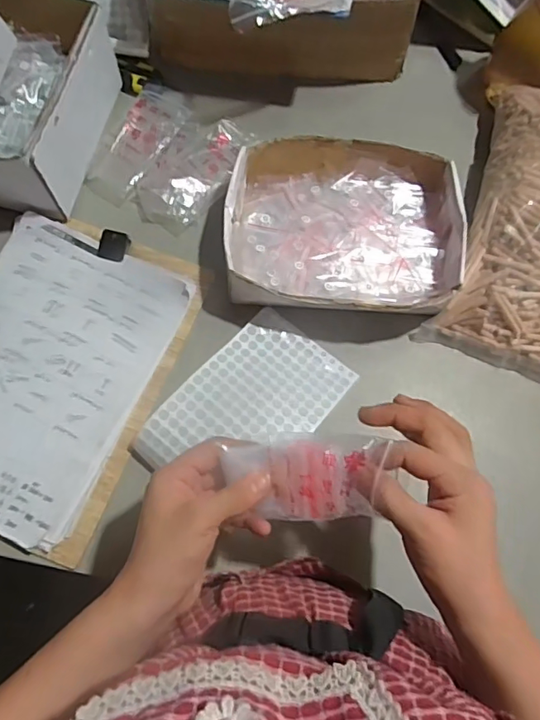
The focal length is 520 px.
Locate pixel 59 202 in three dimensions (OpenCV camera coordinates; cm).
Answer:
(-22.1, -16.6, 54.1)

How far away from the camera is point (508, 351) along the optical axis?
0.537 m

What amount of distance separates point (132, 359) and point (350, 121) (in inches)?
15.82

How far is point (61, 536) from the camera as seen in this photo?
472 mm

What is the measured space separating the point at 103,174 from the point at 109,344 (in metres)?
0.206

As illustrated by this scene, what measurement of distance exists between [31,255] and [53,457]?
8.56 inches

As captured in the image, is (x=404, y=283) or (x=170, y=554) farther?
(x=404, y=283)

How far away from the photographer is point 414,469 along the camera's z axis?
0.349m

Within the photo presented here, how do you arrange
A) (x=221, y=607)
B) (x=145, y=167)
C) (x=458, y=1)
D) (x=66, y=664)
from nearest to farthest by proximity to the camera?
(x=66, y=664), (x=221, y=607), (x=145, y=167), (x=458, y=1)

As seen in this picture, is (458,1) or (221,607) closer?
(221,607)

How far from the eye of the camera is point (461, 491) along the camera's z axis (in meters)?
0.330

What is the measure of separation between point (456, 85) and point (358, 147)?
21.9 cm

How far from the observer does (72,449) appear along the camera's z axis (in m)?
0.496

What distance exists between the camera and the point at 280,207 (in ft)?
1.887

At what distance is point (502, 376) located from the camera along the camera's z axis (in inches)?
21.64

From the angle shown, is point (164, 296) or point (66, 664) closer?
point (66, 664)

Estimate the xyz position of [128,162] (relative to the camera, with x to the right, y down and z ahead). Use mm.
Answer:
(-162, -227, 591)

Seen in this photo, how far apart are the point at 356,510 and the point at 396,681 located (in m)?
0.119

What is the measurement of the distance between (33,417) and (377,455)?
33.8 centimetres

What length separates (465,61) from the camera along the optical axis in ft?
2.240

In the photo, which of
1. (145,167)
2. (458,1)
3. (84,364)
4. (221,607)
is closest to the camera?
(221,607)

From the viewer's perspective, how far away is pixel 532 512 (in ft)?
1.707

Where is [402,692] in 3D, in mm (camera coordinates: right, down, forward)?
(61, 152, 237)
